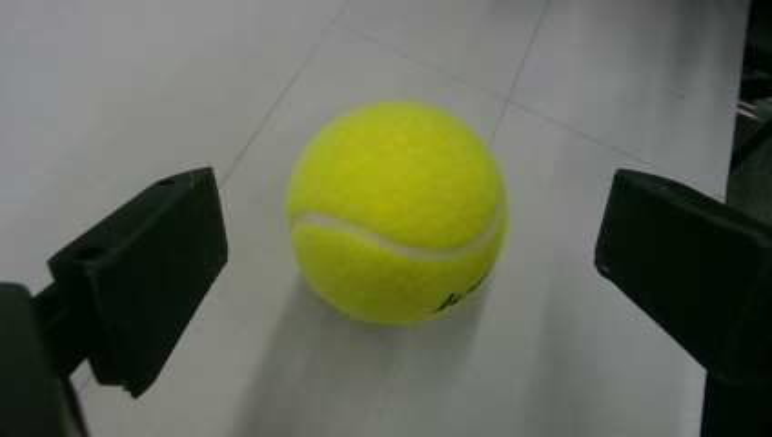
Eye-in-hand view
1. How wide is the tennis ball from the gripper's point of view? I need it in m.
0.059 metres
